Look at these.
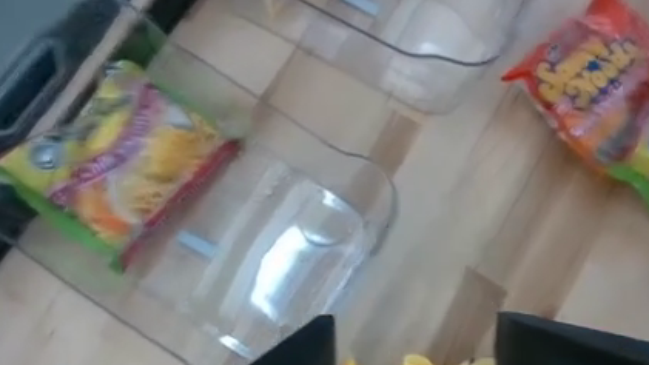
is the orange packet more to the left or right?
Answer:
Right
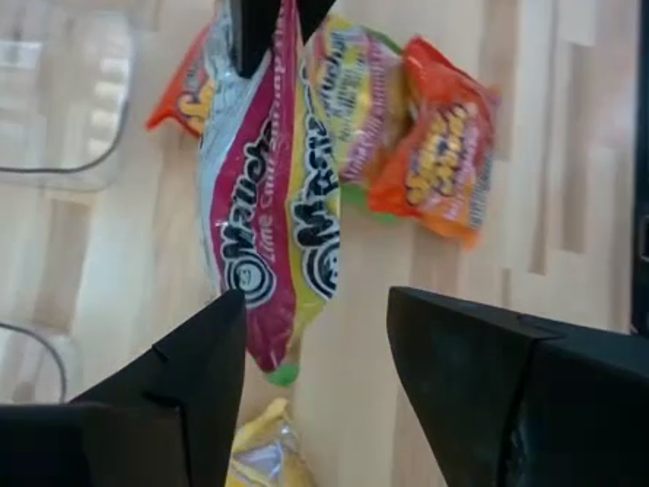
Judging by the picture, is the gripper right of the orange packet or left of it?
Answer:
Left
